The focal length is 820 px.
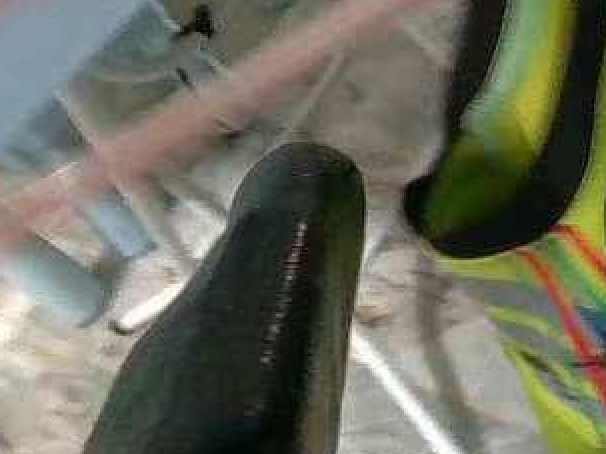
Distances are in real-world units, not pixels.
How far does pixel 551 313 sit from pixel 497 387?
2.125ft

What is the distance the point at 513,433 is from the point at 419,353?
161 mm

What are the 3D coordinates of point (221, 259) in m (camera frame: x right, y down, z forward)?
(-0.007, 0.003, 0.078)

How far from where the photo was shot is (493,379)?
0.964 meters

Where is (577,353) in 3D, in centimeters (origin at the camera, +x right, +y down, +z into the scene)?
(12.4, 5.8, 36.0)

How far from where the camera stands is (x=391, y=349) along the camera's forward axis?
1.051 metres

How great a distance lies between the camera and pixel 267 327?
6.8 centimetres

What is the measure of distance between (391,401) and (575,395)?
2.069 feet

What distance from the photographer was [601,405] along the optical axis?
1.281 ft

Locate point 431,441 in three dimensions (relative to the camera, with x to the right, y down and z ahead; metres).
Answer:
(0.143, 0.235, 0.909)

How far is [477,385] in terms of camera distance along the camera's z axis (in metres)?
0.969

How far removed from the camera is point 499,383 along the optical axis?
958 mm

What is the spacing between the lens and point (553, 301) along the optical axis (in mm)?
331

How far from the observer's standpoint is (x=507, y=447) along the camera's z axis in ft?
3.007

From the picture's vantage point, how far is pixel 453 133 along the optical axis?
31.2 centimetres
